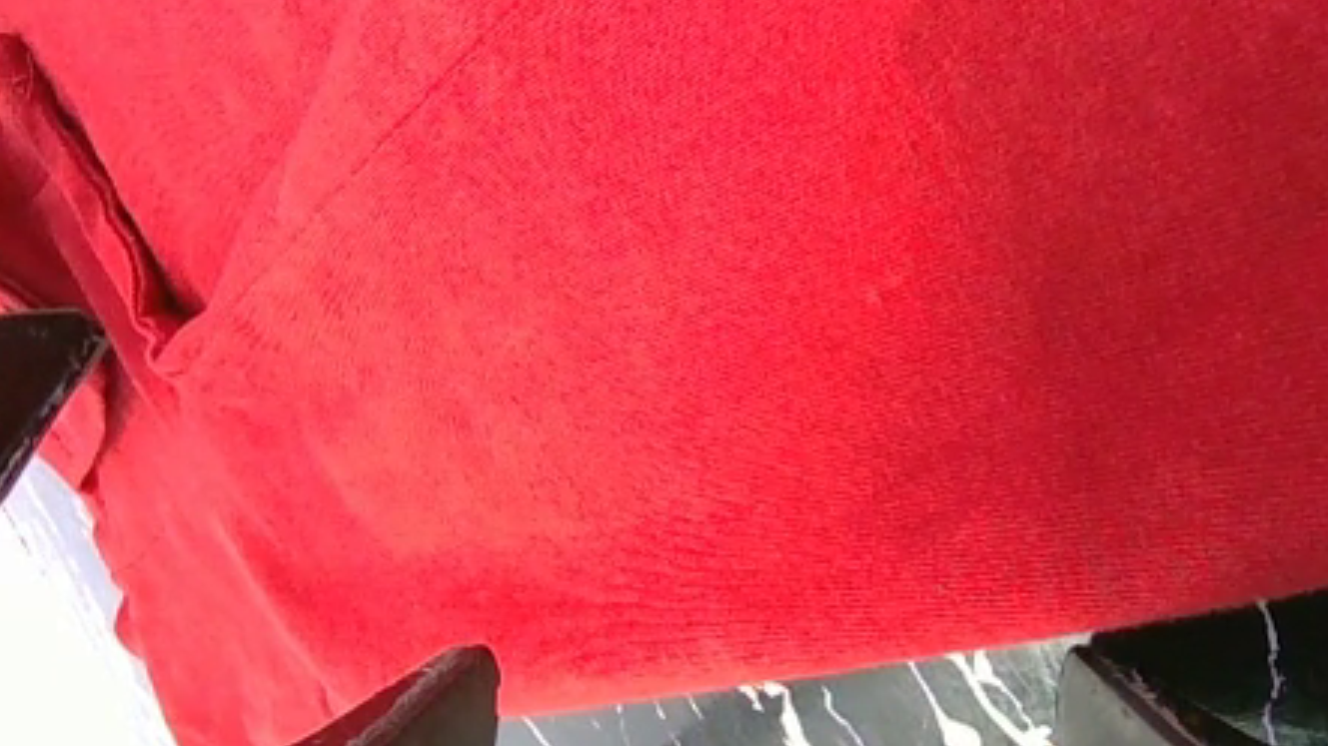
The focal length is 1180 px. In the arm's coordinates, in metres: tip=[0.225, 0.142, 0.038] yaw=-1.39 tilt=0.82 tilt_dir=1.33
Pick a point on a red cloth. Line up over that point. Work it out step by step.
Red cloth: at (678, 241)
Going straight down, the gripper lands at: (881, 607)
Error right in the picture: about -0.041 m
Error up in the picture: about 0.042 m
Picture right, in the arm's axes = (cos(yaw), sin(yaw)) = (cos(-1.39), sin(-1.39)) = (0.180, -0.984)
Picture up, in the arm's axes = (-sin(yaw), cos(yaw)) = (0.984, 0.180)
Move = error right * picture right + error up * picture up = -0.041 * (0.180, -0.984) + 0.042 * (0.984, 0.180) = (0.034, 0.048) m
Goal = tip + move = (0.225, 0.142) + (0.034, 0.048) = (0.259, 0.190) m
Distance to move = sqrt(0.034^2 + 0.048^2) = 0.059 m
Already lined up (within 0.02 m)? 0.059 >= 0.02, so no
